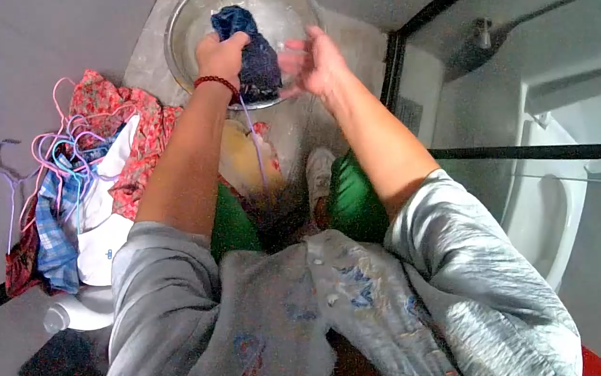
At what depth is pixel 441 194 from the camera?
27.9 cm

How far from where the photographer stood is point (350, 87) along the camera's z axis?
1.129ft

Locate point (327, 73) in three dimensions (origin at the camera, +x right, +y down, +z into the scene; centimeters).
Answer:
(3.5, -14.7, 35.5)

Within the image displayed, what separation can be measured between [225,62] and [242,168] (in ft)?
1.276

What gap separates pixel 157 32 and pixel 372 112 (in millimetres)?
673

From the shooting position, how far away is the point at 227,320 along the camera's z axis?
0.659 feet

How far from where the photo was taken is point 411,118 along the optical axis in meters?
0.834

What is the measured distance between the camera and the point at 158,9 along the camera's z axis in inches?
26.12

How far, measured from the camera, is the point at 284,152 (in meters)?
0.758

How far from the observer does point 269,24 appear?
26.70 inches

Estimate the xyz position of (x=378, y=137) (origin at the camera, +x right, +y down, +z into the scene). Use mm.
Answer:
(93, -60, 336)

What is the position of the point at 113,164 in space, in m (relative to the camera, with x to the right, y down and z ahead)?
(-0.410, -0.048, 0.549)

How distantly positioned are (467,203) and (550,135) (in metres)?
0.411

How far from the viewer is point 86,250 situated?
501 millimetres

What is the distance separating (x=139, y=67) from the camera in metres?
0.675
